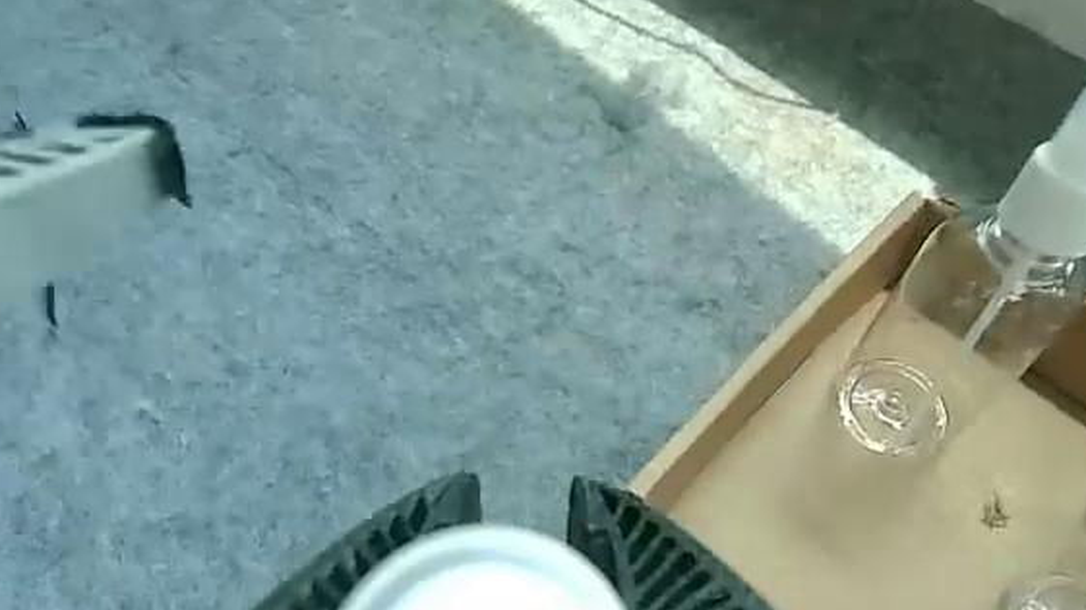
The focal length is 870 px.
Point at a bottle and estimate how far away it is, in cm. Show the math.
Pixel: (990, 289)
Edge pixels: (971, 215), (1076, 309)
Size in the image = √((1076 − 971)² + (309 − 215)²) = 141 px
Actual size ≈ 3.4 cm
Distance = focal length × actual size ÷ size in the image = 870 × 3.4 ÷ 141 = 21.0 cm
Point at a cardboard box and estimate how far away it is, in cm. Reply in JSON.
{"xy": [891, 570], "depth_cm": 26.7}
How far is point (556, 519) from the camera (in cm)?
27.2
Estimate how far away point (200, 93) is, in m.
0.360
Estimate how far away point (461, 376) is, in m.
0.296
